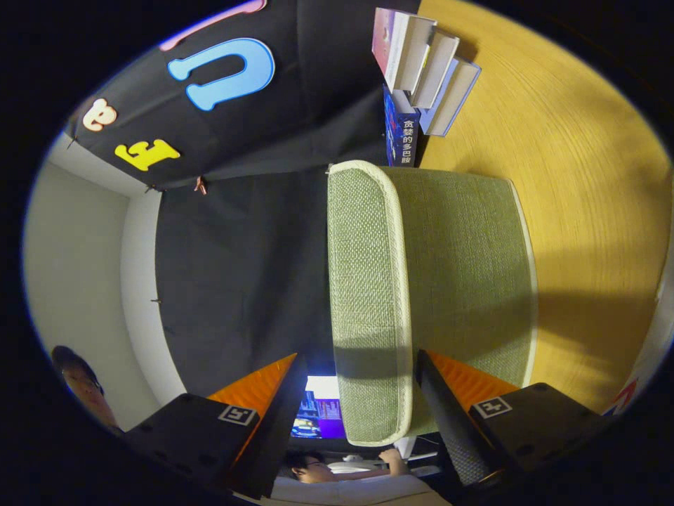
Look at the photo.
Along the camera's viewing axis, the spot at [394, 329] is 13.7 centimeters out.
The green woven-fabric storage box at pixel [429, 281] appears at a camera distance of 16.1 centimeters.
Looking at the spot at [227, 267] and the spot at [524, 310], the one further back is the spot at [227, 267].
A straight line from the green woven-fabric storage box at pixel [429, 281] to the spot at [464, 210] would be 7.7 centimeters long.
Comparing the spot at [526, 280] with the spot at [463, 381], the object at greater depth is the spot at [526, 280].
The camera sees the spot at [464, 210] at a depth of 17.0 centimeters.
The distance from the camera to the spot at [260, 276] is 101.7 centimeters.
